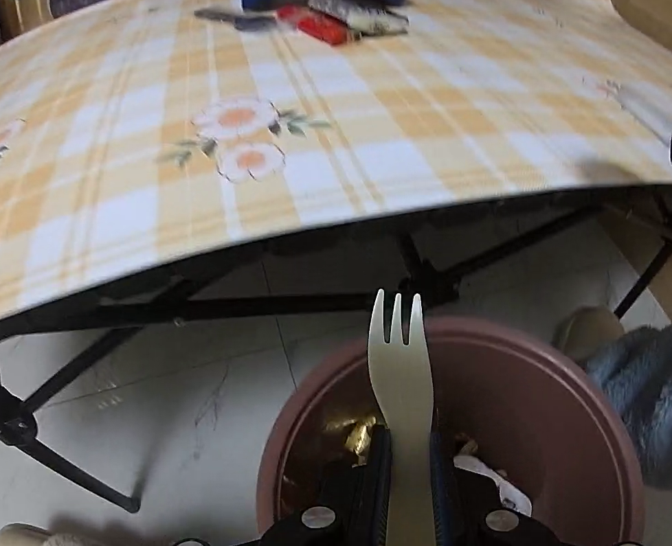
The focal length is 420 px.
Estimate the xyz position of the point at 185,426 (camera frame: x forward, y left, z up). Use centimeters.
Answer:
(58.1, 23.5, -22.2)

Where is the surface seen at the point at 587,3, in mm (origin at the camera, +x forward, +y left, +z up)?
(598, -452, 558)

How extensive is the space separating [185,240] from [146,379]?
58.8 centimetres

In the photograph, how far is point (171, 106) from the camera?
194mm

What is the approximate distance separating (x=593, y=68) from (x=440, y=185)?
269mm

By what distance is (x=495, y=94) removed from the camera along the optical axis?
0.707 feet

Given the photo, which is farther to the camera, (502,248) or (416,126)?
(502,248)

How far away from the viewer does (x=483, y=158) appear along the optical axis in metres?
0.170

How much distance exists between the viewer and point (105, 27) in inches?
12.85

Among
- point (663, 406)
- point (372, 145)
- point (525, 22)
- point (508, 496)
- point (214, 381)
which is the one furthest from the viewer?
point (214, 381)

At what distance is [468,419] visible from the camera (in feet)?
1.232

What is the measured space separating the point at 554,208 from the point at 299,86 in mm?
140

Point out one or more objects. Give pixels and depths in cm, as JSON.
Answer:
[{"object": "brown trash bin", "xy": [575, 420], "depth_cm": 27.4}, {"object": "cream plastic fork", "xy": [402, 395], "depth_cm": 13.7}]

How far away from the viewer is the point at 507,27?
1.080ft

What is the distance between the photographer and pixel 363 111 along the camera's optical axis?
18.9 cm

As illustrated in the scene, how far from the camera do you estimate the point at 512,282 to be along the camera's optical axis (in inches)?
29.60

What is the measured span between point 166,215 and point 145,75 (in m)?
0.148

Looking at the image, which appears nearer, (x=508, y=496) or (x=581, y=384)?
(x=581, y=384)
